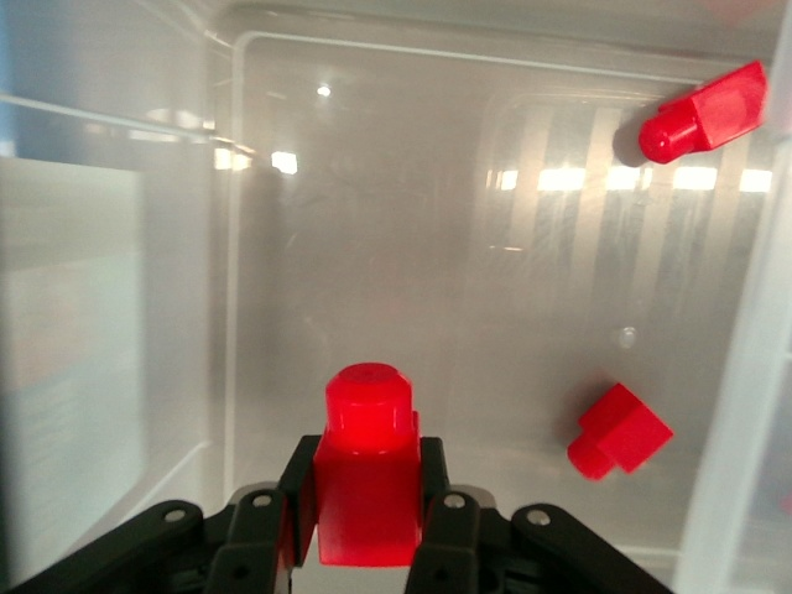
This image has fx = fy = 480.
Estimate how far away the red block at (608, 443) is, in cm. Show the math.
Physical span ≈ 5.7 cm
Edges: (581, 472), (646, 406)
Span in the image = √((646 − 581)² + (472 − 406)²) = 93 px
Depth = focal length × physical span / span in the image = 480 × 5.7 / 93 = 29.4 cm
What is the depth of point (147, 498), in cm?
32.3
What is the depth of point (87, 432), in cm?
31.0
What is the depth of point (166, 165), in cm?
27.5
